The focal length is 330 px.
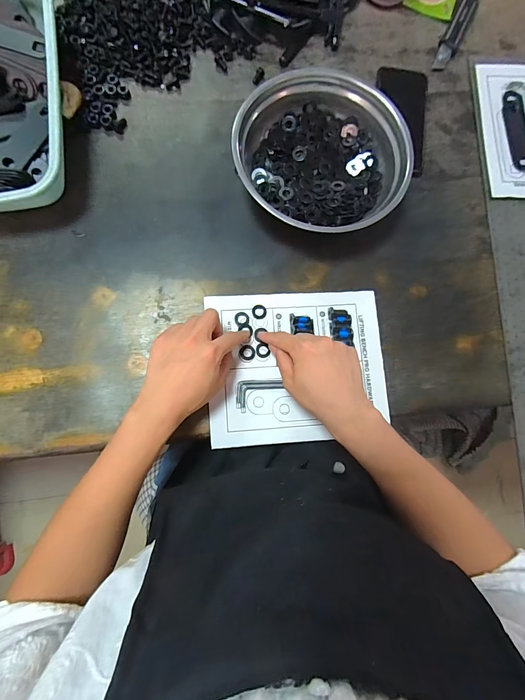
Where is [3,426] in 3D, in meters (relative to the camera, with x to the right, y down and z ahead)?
(-0.305, 0.091, 0.390)

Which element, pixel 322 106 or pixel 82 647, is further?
pixel 322 106

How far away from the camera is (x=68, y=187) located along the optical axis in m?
0.438

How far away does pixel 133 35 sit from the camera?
1.533 feet

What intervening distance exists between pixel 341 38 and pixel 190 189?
0.351 m

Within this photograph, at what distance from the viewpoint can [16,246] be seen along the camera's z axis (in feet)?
1.401

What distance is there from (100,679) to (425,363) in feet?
1.439

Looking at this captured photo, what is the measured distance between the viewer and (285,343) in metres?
0.370

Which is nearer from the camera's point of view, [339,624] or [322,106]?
[339,624]

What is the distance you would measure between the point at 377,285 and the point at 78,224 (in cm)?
40.8

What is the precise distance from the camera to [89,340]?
41.4 centimetres

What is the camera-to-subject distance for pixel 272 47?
49.4 centimetres

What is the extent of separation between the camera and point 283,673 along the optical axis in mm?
175

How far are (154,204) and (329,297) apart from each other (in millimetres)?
268

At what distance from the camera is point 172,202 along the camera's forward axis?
0.449m

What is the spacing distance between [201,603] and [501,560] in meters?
0.285

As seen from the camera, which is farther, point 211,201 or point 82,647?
point 211,201

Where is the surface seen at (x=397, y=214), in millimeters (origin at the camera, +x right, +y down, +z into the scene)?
(188, -188, 461)

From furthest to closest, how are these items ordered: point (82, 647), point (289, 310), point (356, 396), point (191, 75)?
1. point (191, 75)
2. point (289, 310)
3. point (356, 396)
4. point (82, 647)

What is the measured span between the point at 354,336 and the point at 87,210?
0.393 meters

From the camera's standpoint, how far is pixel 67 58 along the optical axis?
459 millimetres

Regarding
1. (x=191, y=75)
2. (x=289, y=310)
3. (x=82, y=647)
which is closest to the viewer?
(x=82, y=647)

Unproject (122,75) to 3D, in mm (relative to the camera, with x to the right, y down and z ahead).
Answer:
(-199, -391, 472)
